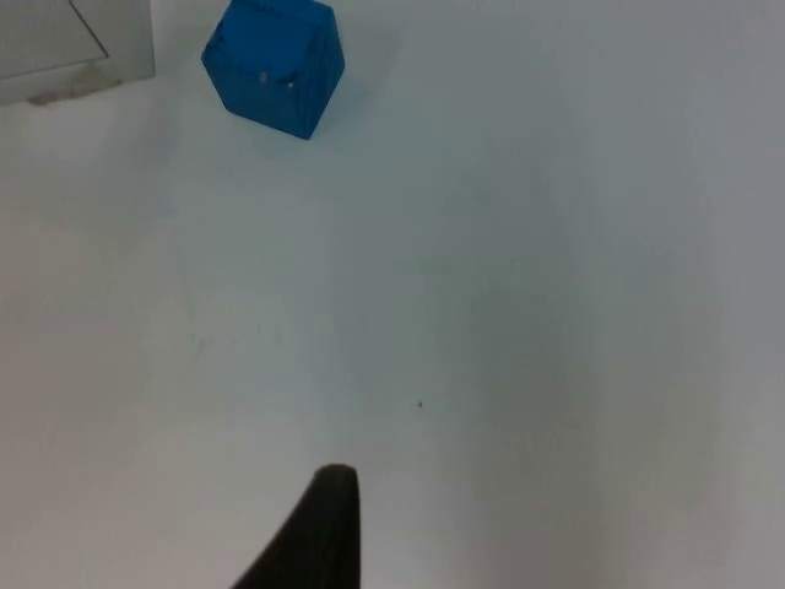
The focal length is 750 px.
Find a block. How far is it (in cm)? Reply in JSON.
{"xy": [272, 65], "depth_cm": 35.4}
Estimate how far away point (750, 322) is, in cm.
35.1
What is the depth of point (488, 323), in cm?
36.0
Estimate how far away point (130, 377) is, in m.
0.365
